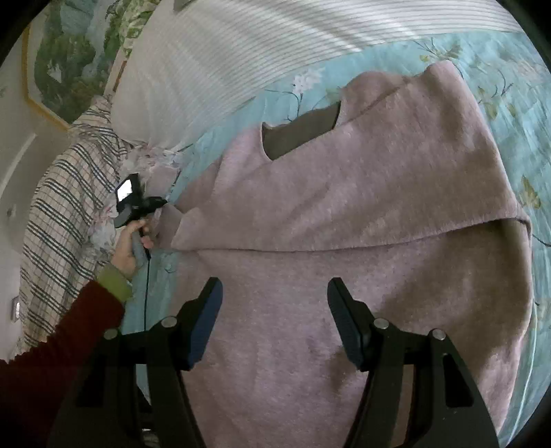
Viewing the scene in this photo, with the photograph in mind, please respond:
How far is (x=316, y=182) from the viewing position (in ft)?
0.739

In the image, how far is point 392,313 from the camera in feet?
0.414

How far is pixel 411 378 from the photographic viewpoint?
0.297 ft

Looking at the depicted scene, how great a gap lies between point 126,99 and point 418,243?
73.2cm

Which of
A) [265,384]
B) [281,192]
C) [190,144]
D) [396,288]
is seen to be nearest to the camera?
[396,288]

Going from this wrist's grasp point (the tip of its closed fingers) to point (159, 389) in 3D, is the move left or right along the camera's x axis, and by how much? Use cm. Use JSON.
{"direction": "left", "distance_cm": 3.5}

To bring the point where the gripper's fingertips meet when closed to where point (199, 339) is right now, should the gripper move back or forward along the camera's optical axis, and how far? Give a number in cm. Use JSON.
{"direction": "back", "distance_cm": 5.1}

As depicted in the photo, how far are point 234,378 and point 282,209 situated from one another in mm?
189

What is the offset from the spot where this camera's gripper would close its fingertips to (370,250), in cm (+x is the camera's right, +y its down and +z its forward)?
(7.7, -2.0, 3.3)

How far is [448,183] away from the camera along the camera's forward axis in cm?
12.7

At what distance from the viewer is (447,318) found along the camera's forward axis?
0.093 meters

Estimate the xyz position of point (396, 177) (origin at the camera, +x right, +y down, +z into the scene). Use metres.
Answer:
(0.112, -0.048, 0.169)

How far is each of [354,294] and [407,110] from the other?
0.642 feet

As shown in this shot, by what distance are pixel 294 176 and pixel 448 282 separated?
7.66 inches

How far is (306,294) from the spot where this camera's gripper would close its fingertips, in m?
0.059

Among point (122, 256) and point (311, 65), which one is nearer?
point (311, 65)

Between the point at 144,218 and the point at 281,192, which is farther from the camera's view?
the point at 144,218

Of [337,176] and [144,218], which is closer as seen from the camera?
[337,176]

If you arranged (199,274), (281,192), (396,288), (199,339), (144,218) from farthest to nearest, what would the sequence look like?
(144,218)
(199,274)
(281,192)
(396,288)
(199,339)

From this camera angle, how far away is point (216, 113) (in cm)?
45.5

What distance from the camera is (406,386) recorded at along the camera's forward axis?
0.294ft

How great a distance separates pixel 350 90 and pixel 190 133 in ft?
1.525

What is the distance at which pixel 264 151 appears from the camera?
0.307m

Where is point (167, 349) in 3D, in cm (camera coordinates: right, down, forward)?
(-3.8, 4.2, 6.0)

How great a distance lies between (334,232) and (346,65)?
0.894ft

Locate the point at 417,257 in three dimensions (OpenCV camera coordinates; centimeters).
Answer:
(10.5, 2.0, 13.1)

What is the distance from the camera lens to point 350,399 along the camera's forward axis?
0.111 m
